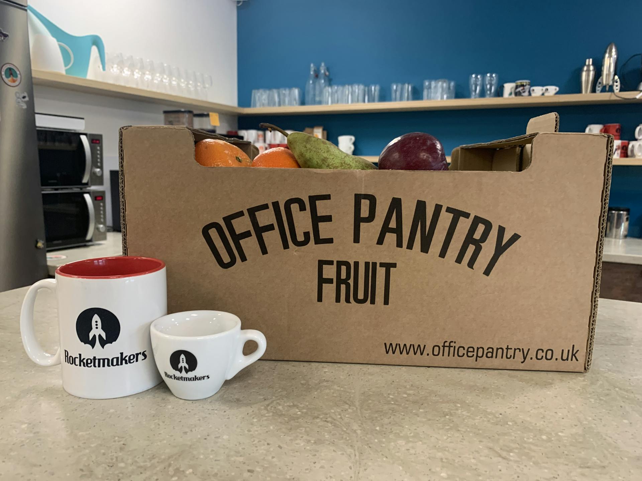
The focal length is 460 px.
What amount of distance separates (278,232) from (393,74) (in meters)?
2.87

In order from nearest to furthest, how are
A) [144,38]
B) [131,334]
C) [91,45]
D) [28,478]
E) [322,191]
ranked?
[28,478], [131,334], [322,191], [91,45], [144,38]

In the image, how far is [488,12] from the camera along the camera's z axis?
2.87 metres

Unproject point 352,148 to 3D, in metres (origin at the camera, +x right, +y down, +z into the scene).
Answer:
(0.22, -0.65, 3.25)

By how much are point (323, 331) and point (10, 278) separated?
1.65 metres

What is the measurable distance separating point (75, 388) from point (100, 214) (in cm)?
185

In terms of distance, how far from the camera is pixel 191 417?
0.43m

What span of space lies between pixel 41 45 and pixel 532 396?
7.19 feet

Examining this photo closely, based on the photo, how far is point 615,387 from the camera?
508 mm

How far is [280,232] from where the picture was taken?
1.79ft

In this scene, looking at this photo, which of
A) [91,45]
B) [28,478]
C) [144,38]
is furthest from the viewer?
[144,38]

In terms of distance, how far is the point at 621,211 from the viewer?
254 cm

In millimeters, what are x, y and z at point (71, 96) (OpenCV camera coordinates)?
(-1265, -729, 2334)

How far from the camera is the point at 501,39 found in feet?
9.39

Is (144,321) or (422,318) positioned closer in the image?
(144,321)

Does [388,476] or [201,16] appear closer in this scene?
[388,476]

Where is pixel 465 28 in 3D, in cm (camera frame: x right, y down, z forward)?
(92, -135, 293)

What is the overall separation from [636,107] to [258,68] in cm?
253

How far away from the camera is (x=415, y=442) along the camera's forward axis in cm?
39

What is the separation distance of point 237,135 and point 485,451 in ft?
10.1

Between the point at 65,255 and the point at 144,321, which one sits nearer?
the point at 144,321

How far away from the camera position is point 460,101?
273 centimetres

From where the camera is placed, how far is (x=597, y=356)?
60 cm
